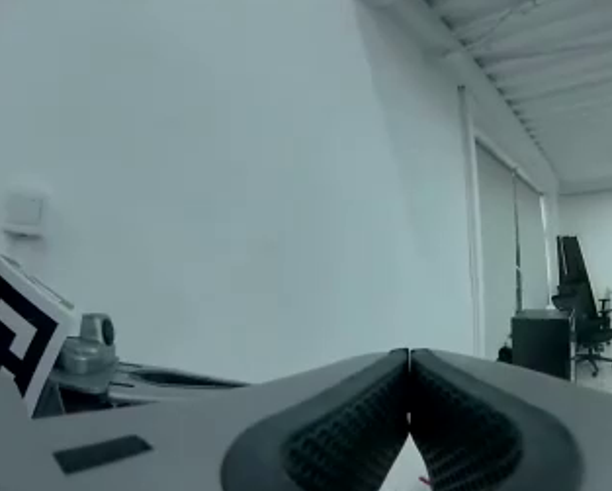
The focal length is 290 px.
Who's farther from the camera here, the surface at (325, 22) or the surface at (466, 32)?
the surface at (466, 32)
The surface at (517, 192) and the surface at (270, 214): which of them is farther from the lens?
the surface at (517, 192)
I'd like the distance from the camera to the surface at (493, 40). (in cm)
132.7 cm
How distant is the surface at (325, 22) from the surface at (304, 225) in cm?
78.2 cm
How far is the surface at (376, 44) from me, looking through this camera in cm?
112.5 cm
